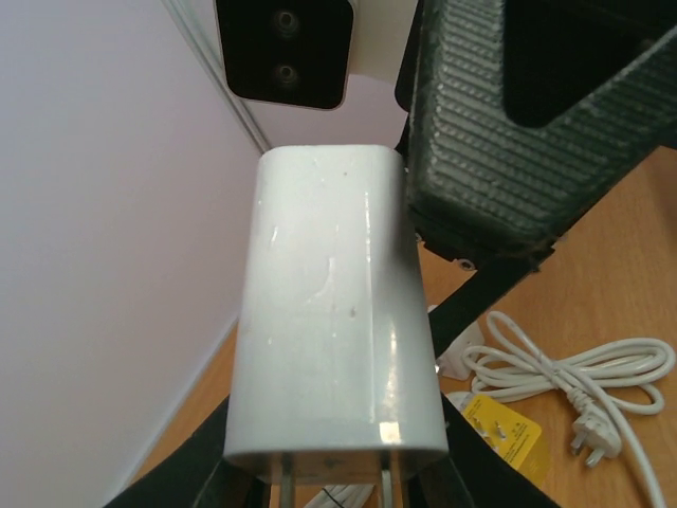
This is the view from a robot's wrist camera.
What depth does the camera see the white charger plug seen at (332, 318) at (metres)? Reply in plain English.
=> The depth of the white charger plug seen at (332, 318) is 0.061 meters.
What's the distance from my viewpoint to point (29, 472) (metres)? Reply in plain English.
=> The distance from the camera to point (29, 472) is 0.503 meters.
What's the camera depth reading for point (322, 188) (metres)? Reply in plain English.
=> The depth of point (322, 188) is 0.069 meters.
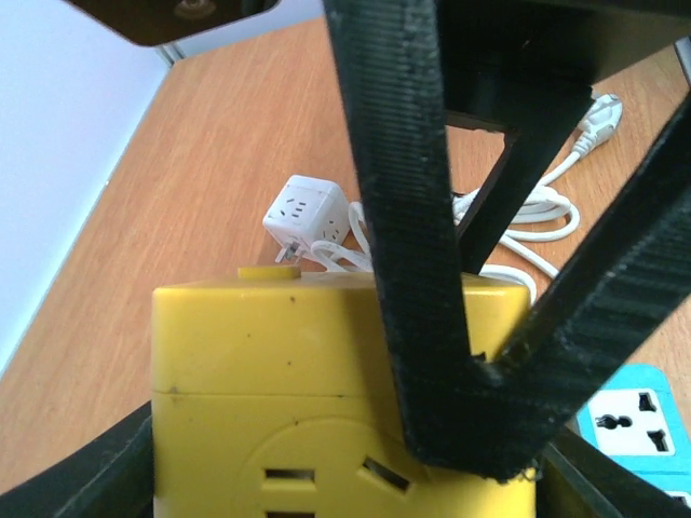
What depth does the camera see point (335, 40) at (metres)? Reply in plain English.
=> The depth of point (335, 40) is 0.039 meters.
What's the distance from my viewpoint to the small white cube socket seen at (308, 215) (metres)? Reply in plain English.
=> The distance from the camera to the small white cube socket seen at (308, 215) is 0.355 meters.
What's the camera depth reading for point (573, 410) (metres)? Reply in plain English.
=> The depth of point (573, 410) is 0.051 meters.
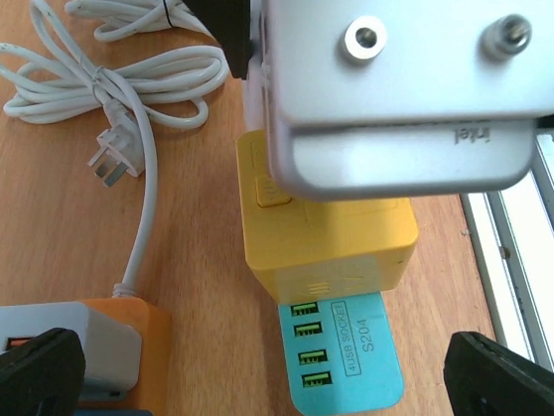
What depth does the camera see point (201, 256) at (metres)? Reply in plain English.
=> The depth of point (201, 256) is 0.231 meters.
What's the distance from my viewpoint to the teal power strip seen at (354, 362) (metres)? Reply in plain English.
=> The distance from the camera to the teal power strip seen at (354, 362) is 0.168 meters.
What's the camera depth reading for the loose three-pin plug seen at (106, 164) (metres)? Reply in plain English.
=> The depth of the loose three-pin plug seen at (106, 164) is 0.252 meters.
